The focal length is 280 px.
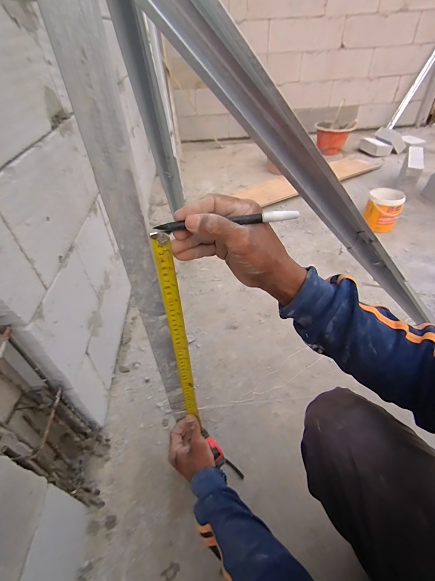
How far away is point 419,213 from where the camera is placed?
1.67m

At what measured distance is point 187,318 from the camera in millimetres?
998

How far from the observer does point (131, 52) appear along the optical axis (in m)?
0.41

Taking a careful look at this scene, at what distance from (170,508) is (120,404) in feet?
0.96

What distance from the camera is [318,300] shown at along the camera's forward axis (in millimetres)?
308

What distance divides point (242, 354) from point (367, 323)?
635 millimetres

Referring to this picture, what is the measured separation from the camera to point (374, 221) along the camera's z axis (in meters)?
1.47

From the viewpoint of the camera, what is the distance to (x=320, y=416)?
14.57 inches

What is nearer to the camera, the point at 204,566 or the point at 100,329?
the point at 204,566

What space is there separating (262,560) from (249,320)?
2.505ft

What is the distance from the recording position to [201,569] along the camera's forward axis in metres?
0.56

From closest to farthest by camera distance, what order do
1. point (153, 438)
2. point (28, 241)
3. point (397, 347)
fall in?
point (397, 347) < point (28, 241) < point (153, 438)

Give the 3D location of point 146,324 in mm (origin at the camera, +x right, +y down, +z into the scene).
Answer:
(-96, 46, 381)

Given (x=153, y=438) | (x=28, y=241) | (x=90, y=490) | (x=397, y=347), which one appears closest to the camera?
(x=397, y=347)

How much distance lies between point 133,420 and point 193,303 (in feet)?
1.56

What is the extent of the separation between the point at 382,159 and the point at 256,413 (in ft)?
8.27

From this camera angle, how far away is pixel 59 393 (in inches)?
21.49

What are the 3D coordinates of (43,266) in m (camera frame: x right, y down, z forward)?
(-0.324, -0.044, 0.526)

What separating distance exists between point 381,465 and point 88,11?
496 mm

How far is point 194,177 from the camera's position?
7.443 ft

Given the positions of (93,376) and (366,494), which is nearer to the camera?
(366,494)

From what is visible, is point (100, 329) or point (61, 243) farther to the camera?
point (100, 329)

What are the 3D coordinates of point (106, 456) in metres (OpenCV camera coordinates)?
(-0.274, 0.411, 0.700)
